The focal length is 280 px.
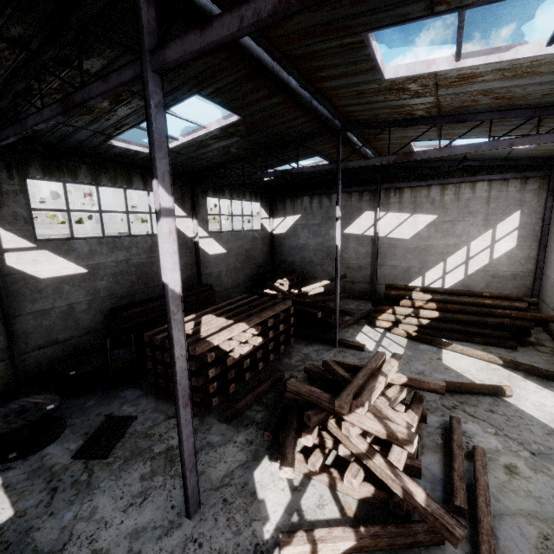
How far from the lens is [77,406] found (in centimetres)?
825

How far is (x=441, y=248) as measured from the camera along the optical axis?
16.0 meters

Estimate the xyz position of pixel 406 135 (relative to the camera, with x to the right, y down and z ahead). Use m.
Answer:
(5.11, -5.59, 10.95)

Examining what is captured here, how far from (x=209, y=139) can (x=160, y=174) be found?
726cm

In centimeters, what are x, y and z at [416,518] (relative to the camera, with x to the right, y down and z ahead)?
(248, 428, 492)

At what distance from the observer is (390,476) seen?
4.61m

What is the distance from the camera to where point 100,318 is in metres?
11.1

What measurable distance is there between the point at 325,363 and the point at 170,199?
532cm

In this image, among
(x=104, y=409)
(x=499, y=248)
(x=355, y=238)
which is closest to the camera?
(x=104, y=409)

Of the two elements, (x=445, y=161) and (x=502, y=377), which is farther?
(x=445, y=161)

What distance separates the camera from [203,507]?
5188 millimetres

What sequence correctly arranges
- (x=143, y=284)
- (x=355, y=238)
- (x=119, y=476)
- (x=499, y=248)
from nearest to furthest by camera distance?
(x=119, y=476), (x=143, y=284), (x=499, y=248), (x=355, y=238)

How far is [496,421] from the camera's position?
7.21 m

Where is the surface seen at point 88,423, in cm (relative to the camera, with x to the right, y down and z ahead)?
(-510, 398, 751)

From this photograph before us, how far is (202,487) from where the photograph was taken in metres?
5.59

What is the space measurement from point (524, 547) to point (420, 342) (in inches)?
320

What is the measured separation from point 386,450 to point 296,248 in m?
16.3

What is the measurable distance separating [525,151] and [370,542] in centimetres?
1544

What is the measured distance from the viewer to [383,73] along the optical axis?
638 centimetres

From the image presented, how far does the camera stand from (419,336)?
39.6 ft

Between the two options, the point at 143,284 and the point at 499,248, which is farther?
the point at 499,248

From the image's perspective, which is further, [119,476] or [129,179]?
[129,179]

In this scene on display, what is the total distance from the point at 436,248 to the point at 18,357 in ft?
63.9
